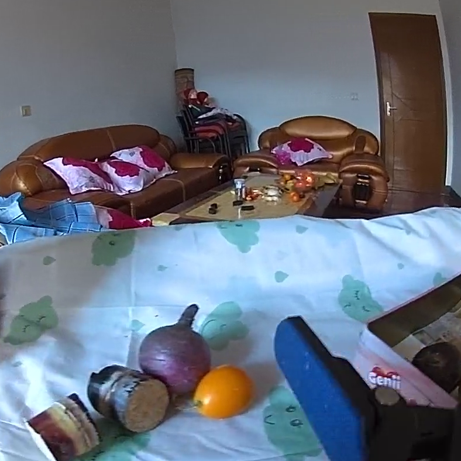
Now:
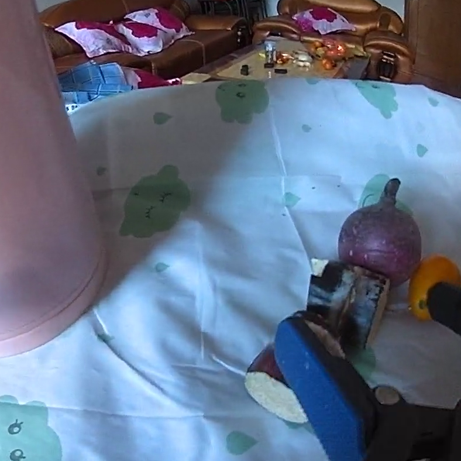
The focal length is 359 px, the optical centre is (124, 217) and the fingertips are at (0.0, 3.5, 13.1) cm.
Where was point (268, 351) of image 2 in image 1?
[38, 416]
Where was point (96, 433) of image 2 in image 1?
out of view
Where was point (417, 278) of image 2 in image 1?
[200, 382]
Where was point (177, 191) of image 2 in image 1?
[49, 315]
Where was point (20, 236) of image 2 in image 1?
out of view
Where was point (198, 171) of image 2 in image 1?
[66, 301]
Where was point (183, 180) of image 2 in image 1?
[54, 307]
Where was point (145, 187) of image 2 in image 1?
[27, 310]
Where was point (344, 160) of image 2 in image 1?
[194, 292]
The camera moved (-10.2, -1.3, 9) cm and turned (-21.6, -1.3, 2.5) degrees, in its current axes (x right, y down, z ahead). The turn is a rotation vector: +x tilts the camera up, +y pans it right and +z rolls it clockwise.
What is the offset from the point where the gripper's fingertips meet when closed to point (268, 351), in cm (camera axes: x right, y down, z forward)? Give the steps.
In image 1: (38, 416)
Lens distortion: too large to triangulate
Estimated depth ≈ 13.3 cm
Right of the camera ≈ 6.0 cm
Down from the camera ≈ 5.5 cm
Offset = (right, down, depth) - fingertips = (6.0, 5.5, 13.3) - (0.0, 3.5, 13.1) = (6.0, 2.0, 0.2) cm
Between the fingers? no
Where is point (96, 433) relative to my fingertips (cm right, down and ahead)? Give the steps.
In image 1: out of view, so can't triangulate
Estimated depth ≈ 13.6 cm
Right of the camera ≈ -1.2 cm
Down from the camera ≈ 9.4 cm
Offset = (right, down, depth) - fingertips = (-1.2, 9.4, 13.6) - (0.0, 3.5, 13.1) = (-1.2, 5.9, 0.5) cm
Between the fingers? no
